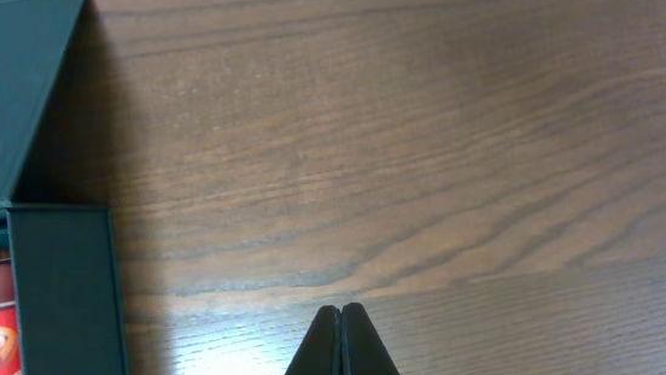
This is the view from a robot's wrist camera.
Prompt: Need depth of the point at <237, 271> from the camera.
[A] 0.170 m
[B] 0.438 m
[C] 0.273 m
Response: C

Prompt: please estimate depth for the point at <263, 103>
[A] 0.278 m
[B] 0.179 m
Response: A

Prompt: Camera-to-point at <586, 210> range?
[A] 0.257 m
[B] 0.126 m
Response: A

Prompt: Depth reading at the point at <297, 145>?
[A] 0.128 m
[B] 0.274 m
[C] 0.060 m
Response: B

Prompt: From the camera's point of view, is the point at <437, 323> more than 0.6 m away?
[A] Yes
[B] No
Response: B

